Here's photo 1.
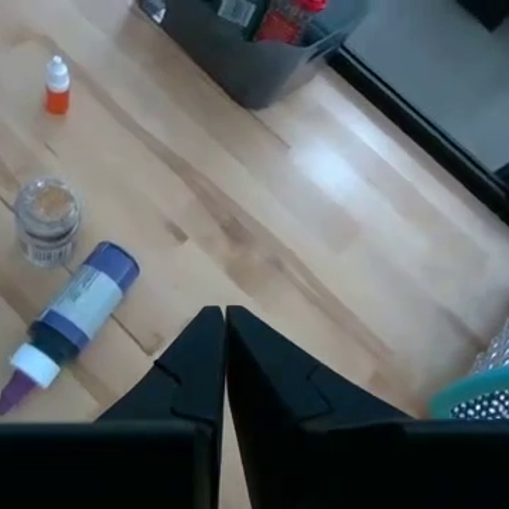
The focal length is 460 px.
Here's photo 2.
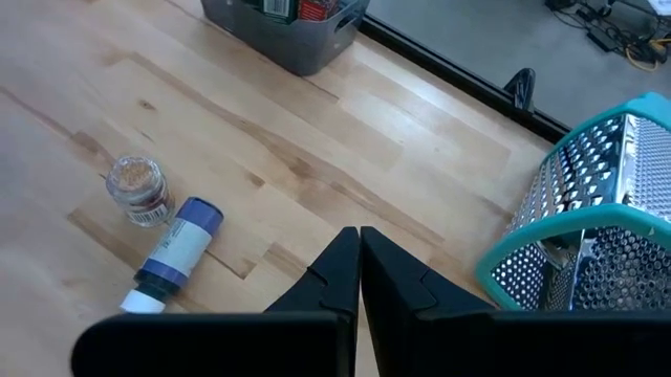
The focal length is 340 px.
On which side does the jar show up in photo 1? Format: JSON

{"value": "left"}

